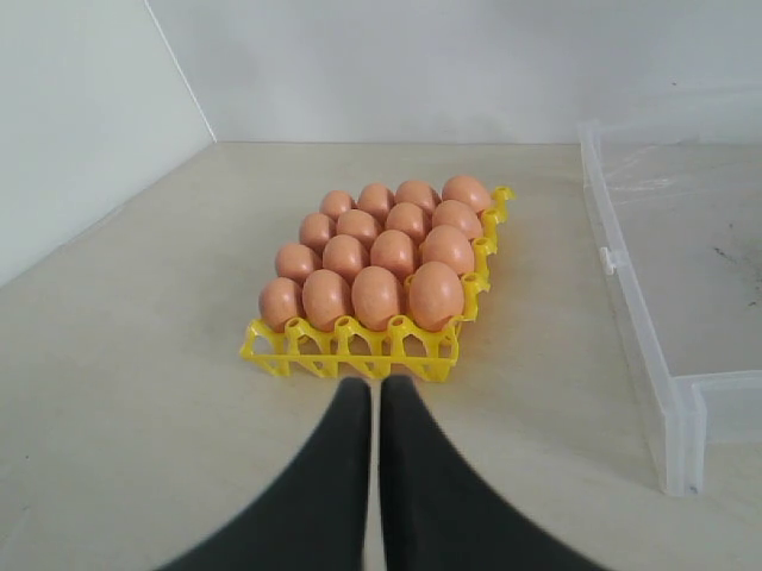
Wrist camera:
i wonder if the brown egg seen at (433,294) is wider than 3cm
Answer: yes
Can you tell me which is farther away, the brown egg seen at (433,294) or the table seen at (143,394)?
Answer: table
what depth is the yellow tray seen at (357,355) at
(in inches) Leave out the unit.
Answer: 18.2
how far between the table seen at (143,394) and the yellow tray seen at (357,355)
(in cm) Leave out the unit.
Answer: 23.0
